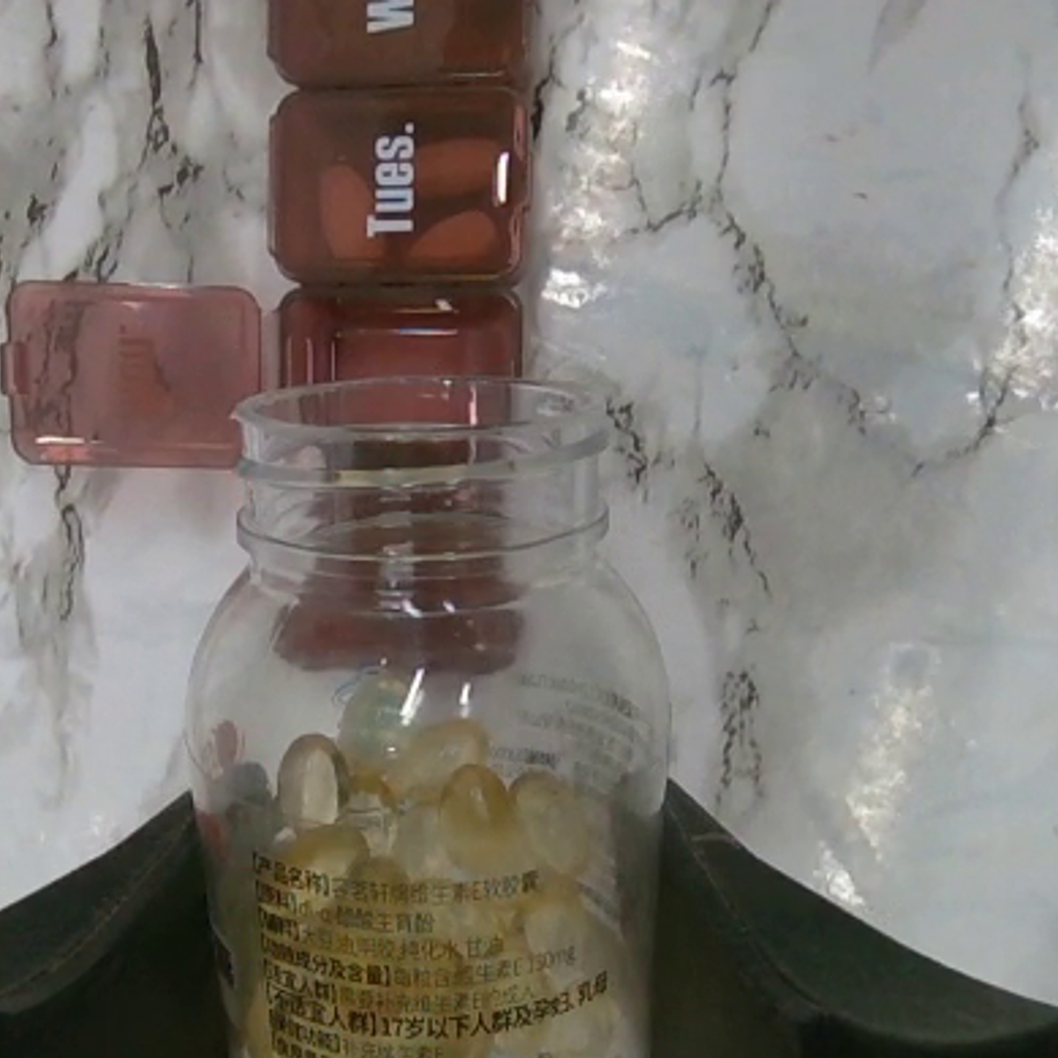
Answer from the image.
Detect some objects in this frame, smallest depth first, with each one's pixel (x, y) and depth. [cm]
- yellow softgel capsule: [373, 719]; 9.1 cm
- yellow softgel capsule: [422, 765]; 9.1 cm
- yellow softgel capsule: [480, 825]; 9.3 cm
- yellow softgel capsule: [314, 773]; 9.3 cm
- yellow softgel capsule: [330, 855]; 9.4 cm
- yellow softgel capsule: [553, 822]; 9.6 cm
- yellow softgel capsule: [556, 923]; 9.9 cm
- red weekly pill organizer: [401, 175]; 15.9 cm

